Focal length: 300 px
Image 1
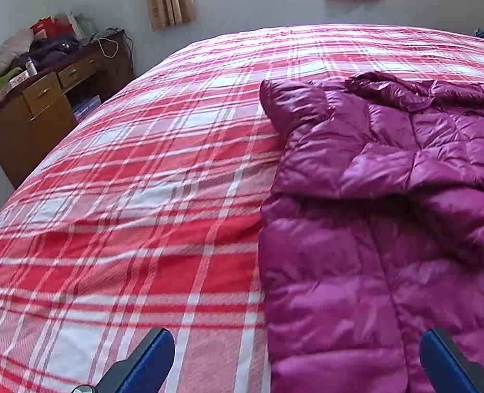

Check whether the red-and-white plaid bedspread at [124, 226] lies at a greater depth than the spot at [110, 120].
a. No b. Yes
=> a
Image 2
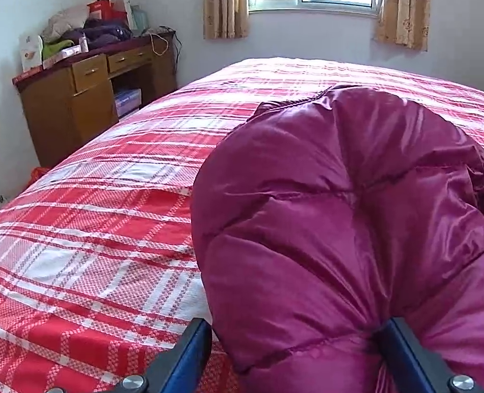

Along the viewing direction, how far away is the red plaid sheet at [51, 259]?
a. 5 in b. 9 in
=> b
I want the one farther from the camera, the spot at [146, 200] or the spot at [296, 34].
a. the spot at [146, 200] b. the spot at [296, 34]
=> b
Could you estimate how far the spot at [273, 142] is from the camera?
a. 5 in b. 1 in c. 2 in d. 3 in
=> a
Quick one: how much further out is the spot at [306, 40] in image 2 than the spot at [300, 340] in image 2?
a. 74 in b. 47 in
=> a
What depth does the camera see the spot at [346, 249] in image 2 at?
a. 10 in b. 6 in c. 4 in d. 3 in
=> c
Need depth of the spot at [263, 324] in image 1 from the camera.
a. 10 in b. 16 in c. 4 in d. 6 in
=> d
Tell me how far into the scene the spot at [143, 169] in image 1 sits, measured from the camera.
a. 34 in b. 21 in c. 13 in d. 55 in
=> c
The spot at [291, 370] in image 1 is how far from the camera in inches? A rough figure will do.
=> 5 in
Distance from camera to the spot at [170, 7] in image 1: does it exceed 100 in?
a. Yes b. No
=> b
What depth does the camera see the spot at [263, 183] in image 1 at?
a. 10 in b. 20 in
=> a
